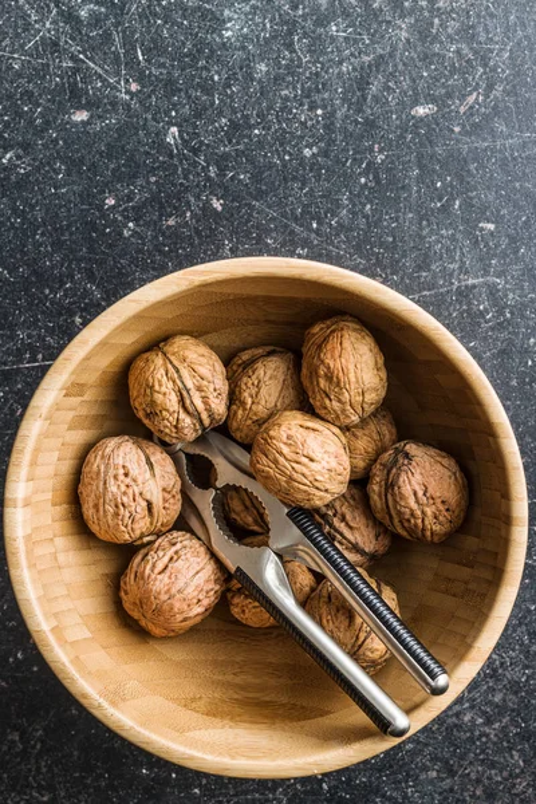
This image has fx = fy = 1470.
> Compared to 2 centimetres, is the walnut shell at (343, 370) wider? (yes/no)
yes
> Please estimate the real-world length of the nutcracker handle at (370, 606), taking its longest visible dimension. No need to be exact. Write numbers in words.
nine centimetres
